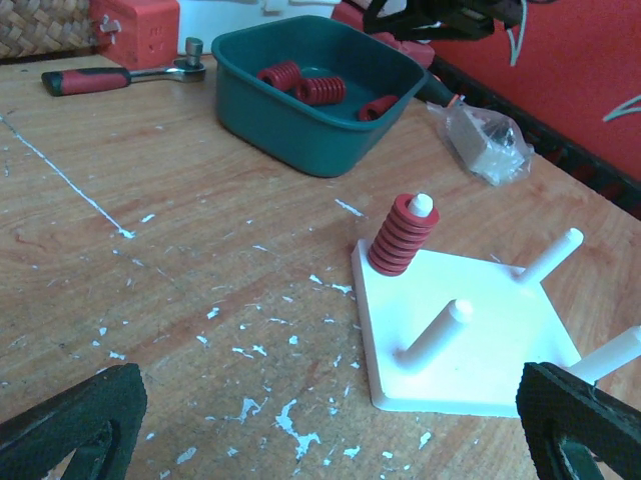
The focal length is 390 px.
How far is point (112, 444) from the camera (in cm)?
8.4
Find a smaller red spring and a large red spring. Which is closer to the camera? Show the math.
Smaller red spring: pixel (328, 90), depth ≈ 42.5 cm
Large red spring: pixel (404, 232), depth ≈ 24.5 cm
Comparison: 24.5 < 42.5
Closer to the camera: large red spring
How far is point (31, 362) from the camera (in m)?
0.179
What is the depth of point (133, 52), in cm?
36.4
